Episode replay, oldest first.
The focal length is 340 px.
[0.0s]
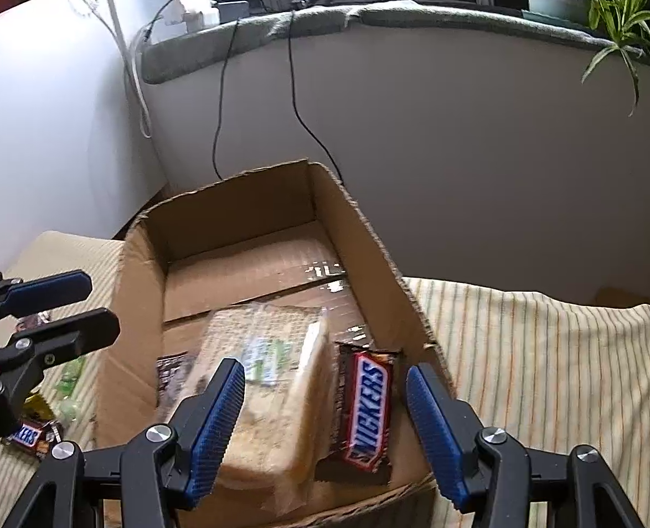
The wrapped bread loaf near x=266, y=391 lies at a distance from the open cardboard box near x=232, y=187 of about 185 millimetres.
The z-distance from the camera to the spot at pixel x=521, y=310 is 215 millimetres.
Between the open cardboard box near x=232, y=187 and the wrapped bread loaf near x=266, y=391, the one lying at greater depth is the open cardboard box.
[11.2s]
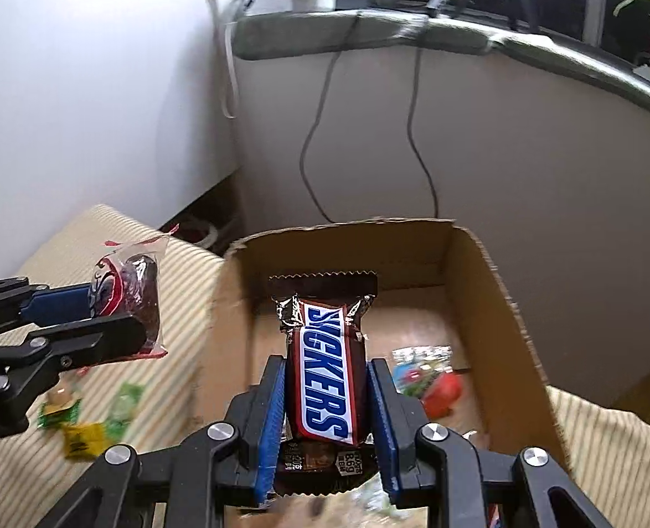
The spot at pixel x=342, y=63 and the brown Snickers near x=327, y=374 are 455 millimetres apart.
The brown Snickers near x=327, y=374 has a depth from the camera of 105 millimetres.
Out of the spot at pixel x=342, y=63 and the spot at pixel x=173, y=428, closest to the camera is the spot at pixel x=173, y=428.
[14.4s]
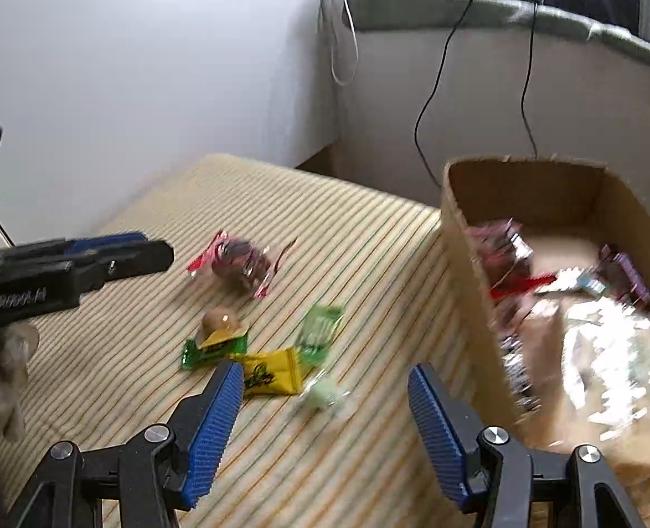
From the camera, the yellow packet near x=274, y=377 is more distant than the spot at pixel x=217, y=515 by 52 millimetres.
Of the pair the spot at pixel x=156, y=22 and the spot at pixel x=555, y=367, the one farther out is the spot at pixel x=156, y=22.
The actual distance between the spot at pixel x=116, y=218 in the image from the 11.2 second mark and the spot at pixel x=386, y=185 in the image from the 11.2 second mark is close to 395 millimetres.
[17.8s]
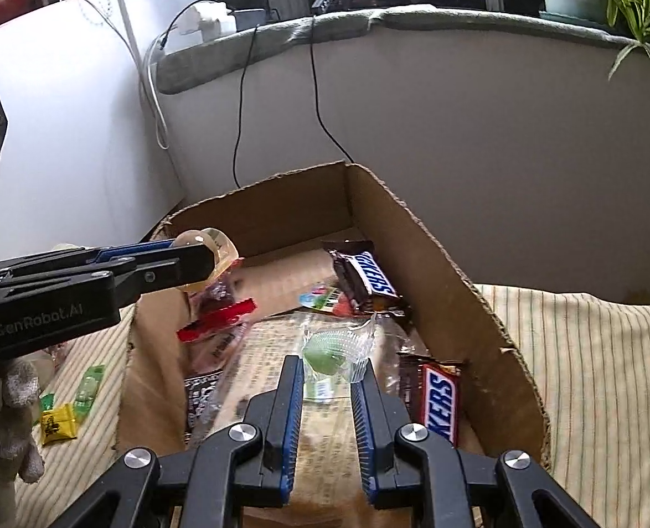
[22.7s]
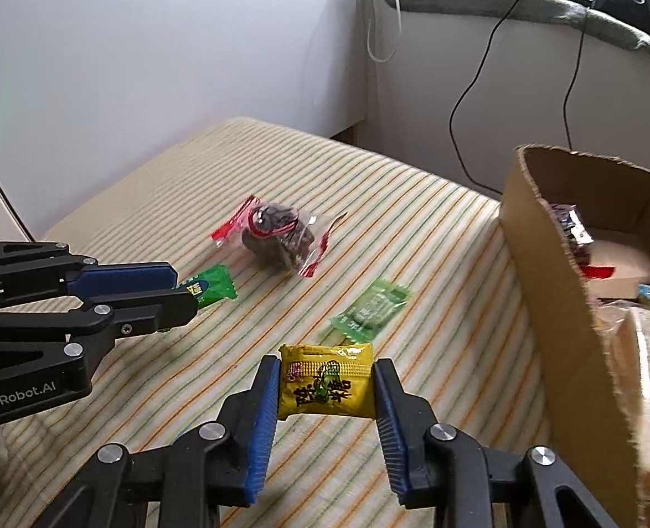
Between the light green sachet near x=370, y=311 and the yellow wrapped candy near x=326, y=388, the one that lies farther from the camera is the light green sachet.
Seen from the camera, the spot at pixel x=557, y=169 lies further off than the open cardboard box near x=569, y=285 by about 75 millimetres.
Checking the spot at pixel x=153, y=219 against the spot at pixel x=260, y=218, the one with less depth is the spot at pixel x=260, y=218.
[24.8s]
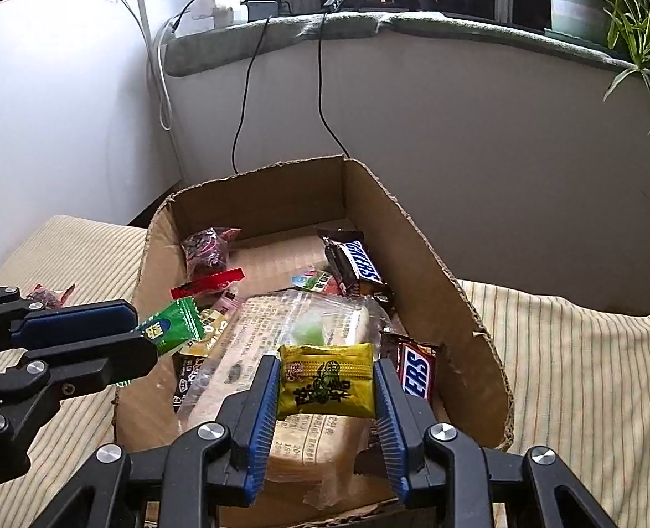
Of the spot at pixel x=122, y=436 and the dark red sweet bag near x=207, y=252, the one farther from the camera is the dark red sweet bag near x=207, y=252.
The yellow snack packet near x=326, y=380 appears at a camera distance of 107 millimetres.
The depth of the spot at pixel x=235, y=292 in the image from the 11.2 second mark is 226 millimetres.
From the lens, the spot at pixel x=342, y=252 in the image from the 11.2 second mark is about 247 millimetres away.
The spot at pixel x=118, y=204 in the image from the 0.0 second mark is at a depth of 601 millimetres.
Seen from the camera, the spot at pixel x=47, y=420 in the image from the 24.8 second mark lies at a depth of 69 millimetres.
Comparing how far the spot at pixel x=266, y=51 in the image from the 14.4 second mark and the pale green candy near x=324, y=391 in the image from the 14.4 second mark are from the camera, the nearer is the pale green candy near x=324, y=391 in the image from the 14.4 second mark.
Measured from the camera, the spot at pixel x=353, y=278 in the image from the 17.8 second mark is 215 millimetres away.
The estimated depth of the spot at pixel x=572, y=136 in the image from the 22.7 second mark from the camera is 389 millimetres.
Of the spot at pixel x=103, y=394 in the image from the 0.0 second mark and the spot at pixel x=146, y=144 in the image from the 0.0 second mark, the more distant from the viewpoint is the spot at pixel x=146, y=144 in the image from the 0.0 second mark.
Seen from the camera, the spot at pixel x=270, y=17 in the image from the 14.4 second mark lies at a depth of 445 millimetres.
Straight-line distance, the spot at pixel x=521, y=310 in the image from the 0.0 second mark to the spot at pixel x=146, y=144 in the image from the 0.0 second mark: 735 millimetres.
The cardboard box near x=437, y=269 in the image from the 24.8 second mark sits 180 millimetres from the camera.
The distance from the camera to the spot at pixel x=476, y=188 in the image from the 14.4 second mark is 244 millimetres.
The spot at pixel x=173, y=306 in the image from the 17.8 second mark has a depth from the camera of 228 millimetres.
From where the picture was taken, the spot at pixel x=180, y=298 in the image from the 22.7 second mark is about 140 millimetres away.
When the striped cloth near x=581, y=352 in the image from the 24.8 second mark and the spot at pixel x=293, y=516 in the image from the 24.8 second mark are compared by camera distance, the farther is the striped cloth near x=581, y=352 in the image from the 24.8 second mark.
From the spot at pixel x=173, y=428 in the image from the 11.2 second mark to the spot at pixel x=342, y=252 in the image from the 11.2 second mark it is 174 millimetres.
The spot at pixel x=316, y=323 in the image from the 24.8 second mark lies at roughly 182 millimetres from the camera.
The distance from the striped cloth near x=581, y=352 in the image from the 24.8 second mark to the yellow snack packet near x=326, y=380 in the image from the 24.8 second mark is 198 millimetres.
